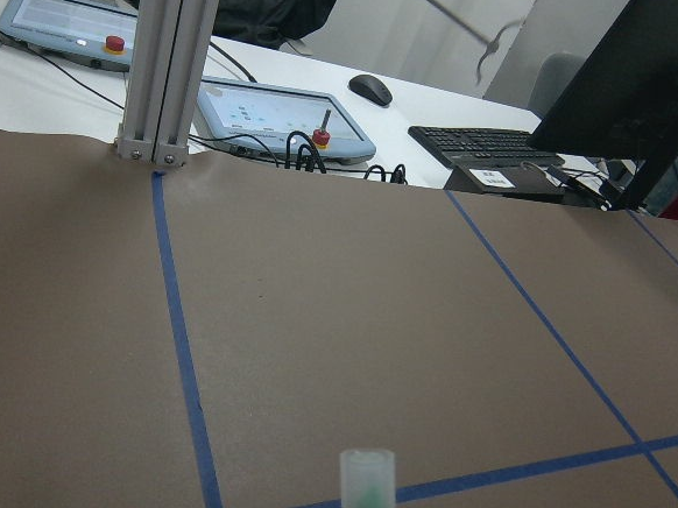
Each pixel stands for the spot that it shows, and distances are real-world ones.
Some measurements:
Calculate the distance from the spot at pixel column 666, row 416 to the spot at pixel column 491, row 227.
29.5cm.

Estimate depth: the spot at pixel column 491, row 227.
72.4cm.

Which one is more in the foreground, the spot at pixel column 451, row 333 or the spot at pixel column 585, row 465?
The spot at pixel column 585, row 465.

In this picture, how far from the camera is the spot at pixel column 474, row 404?
46.0cm.

Roughly how far is the spot at pixel column 198, row 277 from the spot at pixel column 451, row 333 in the actual scene?
24.3cm.

